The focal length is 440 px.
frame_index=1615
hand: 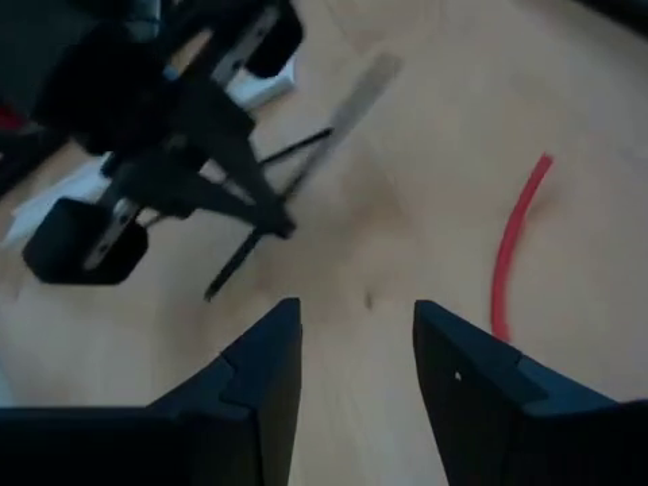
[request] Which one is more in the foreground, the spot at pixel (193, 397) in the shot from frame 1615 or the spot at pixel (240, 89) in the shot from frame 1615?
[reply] spot at pixel (193, 397) in the shot from frame 1615
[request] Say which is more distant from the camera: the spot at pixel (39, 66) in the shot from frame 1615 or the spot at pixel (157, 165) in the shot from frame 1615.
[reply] spot at pixel (157, 165) in the shot from frame 1615
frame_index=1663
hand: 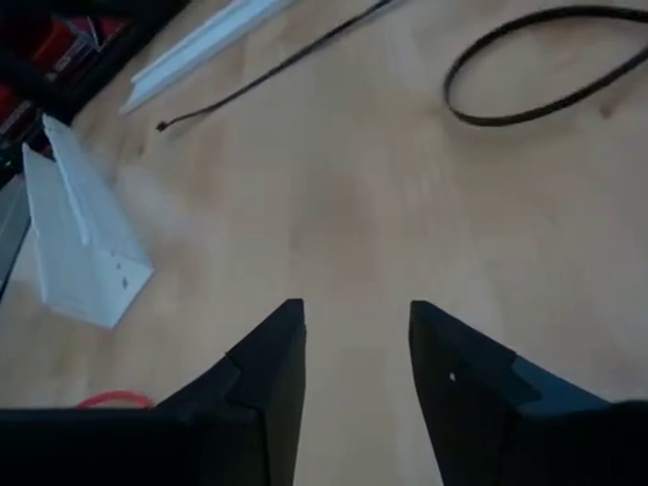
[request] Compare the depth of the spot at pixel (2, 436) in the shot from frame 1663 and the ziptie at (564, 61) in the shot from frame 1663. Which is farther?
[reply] ziptie at (564, 61) in the shot from frame 1663
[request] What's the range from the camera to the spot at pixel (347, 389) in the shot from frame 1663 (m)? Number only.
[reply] 0.169
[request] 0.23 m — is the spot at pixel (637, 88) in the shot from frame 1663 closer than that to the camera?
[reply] yes
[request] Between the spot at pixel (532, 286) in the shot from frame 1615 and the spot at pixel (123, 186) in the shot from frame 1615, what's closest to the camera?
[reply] spot at pixel (532, 286) in the shot from frame 1615
